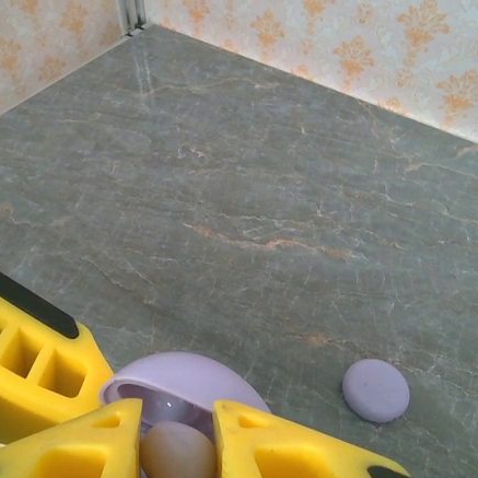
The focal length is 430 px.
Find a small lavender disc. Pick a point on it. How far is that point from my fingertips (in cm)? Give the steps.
Where the fingertips would meet: at (182, 419), depth ≈ 9.3 cm
Small lavender disc: at (376, 388), depth ≈ 33.1 cm
Ahead = object depth - fingertip depth = 33.1 - 9.3 = 23.8 cm
Right of the fingertips ≈ 15.2 cm
Down from the fingertips ≈ 6.6 cm
Distance = √(ahead² + right² + down²) = √(23.8² + 15.2² + 6.6²) = 29.0 cm
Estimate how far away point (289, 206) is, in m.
0.48
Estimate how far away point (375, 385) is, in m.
0.33
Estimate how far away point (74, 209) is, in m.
0.50
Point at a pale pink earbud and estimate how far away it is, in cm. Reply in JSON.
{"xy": [178, 466], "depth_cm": 8.4}
